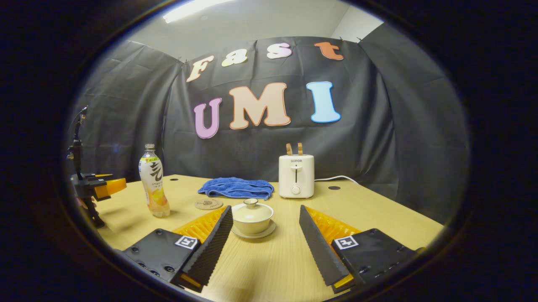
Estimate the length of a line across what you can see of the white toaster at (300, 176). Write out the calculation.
Real span ~ 12.5 cm
Edge pixels: (278, 176), (314, 176)
Span in the image = 314 - 278 = 36 px
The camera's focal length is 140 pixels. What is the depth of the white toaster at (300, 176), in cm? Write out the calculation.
Depth = focal length * real span / span in the image = 140 * 12.5 / 36 = 48.6 cm
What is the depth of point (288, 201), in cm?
43.5
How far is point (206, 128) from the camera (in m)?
0.852
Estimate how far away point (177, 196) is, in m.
0.412
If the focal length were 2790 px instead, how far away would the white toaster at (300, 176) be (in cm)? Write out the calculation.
Depth = focal length * real span / span in the image = 2790 * 12.5 / 36 = 968.8 cm
